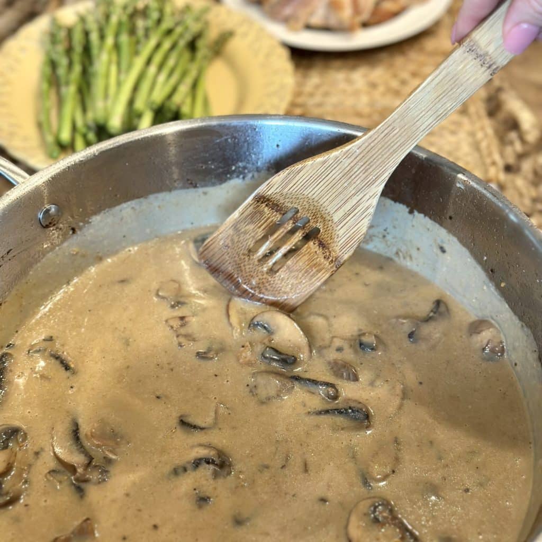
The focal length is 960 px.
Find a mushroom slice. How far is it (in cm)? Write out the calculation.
Location: (75, 453)
Edge pixels: (56, 425), (96, 482)
Apparent size = √((96 − 56)² + (482 − 425)²) = 70 px
Physical size ≈ 3.7 cm
Depth = focal length × physical size ÷ apparent size = 960 × 3.7 ÷ 70 = 50.7 cm
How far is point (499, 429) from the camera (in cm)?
52.7
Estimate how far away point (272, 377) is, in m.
0.54
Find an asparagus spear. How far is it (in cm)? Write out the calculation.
Location: (72, 84)
Edge pixels: (63, 145), (80, 19)
Apparent size = √((80 − 63)² + (145 − 19)²) = 127 px
Physical size ≈ 10.5 cm
Depth = focal length × physical size ÷ apparent size = 960 × 10.5 ÷ 127 = 79.4 cm
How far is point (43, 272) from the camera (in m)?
0.58
